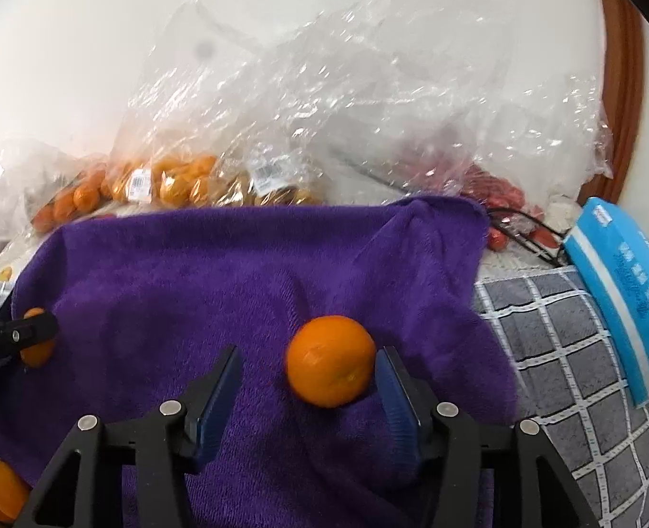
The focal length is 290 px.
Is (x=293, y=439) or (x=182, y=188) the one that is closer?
(x=293, y=439)

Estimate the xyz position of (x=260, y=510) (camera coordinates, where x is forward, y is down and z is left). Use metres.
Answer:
(0.088, 0.101, 0.025)

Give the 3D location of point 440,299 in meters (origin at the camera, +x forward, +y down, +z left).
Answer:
(0.135, 0.017, -0.057)

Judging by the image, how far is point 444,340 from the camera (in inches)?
4.73

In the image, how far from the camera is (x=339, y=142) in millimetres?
217

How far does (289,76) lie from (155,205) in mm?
185

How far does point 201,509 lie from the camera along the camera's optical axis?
0.279 feet

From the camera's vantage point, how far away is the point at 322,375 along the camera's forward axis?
0.374 ft

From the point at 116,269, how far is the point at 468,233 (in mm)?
280

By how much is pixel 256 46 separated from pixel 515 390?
13.20 inches

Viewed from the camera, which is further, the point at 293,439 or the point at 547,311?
the point at 547,311

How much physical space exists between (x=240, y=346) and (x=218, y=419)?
7.8 cm

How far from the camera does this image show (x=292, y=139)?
8.73 inches

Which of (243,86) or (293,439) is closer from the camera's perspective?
(293,439)

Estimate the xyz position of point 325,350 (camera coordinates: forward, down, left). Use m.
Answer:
(0.117, 0.035, -0.001)

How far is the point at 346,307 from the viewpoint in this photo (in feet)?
0.53

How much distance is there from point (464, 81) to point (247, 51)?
21.2cm

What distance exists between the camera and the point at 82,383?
12.4cm

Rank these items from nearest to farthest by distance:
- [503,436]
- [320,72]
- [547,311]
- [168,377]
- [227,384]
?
[503,436]
[227,384]
[168,377]
[547,311]
[320,72]

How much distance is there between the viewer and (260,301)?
0.574 ft

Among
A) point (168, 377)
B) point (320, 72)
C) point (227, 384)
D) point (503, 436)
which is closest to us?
point (503, 436)

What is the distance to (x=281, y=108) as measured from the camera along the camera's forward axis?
0.751 ft

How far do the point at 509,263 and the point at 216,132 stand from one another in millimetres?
301
